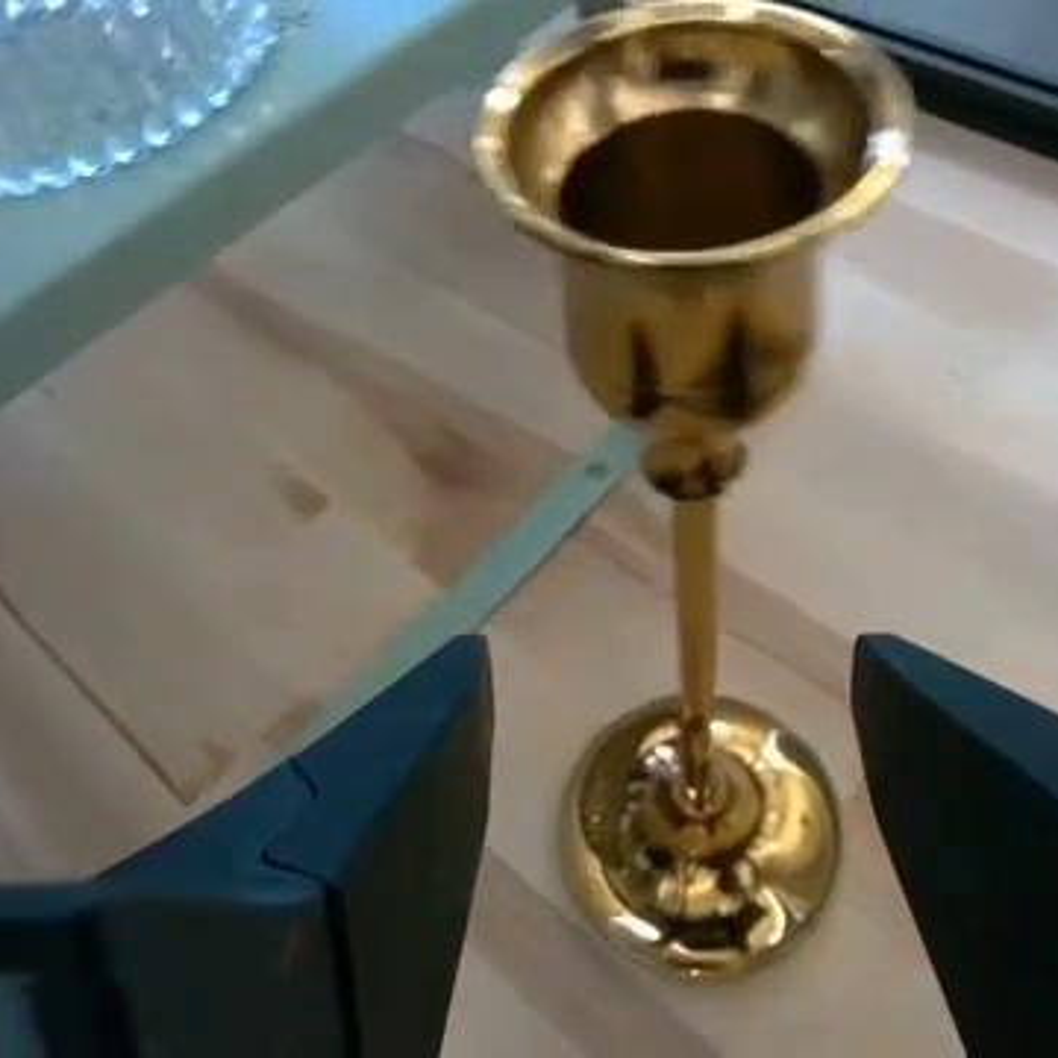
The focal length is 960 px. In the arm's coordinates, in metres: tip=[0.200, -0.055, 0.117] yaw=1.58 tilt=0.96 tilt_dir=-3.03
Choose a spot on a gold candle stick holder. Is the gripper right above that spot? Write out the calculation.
Gold candle stick holder: pixel (692, 351)
Going straight down, the gripper lands at: (726, 924)
Gap right in the image ≈ 0.003 m
Gap up in the image ≈ 0.011 m
Image right, in the arm's axes = (cos(yaw), sin(yaw)) = (cos(1.58), sin(1.58)) = (-0.009, 1.000)
Image up, in the arm's axes = (-sin(yaw), cos(yaw)) = (-1.000, -0.009)
Move = gap right · image right + gap up · image up = 0.003 · (-0.009, 1.000) + 0.011 · (-1.000, -0.009) = (-0.011, 0.003) m
New position = tip + move = (0.200, -0.055) + (-0.011, 0.003) = (0.189, -0.052) m
Length of the move = √((-0.011)² + 0.003²) = 0.011 m
Lined up (within 0.02 m)? 0.011 < 0.02, so yes
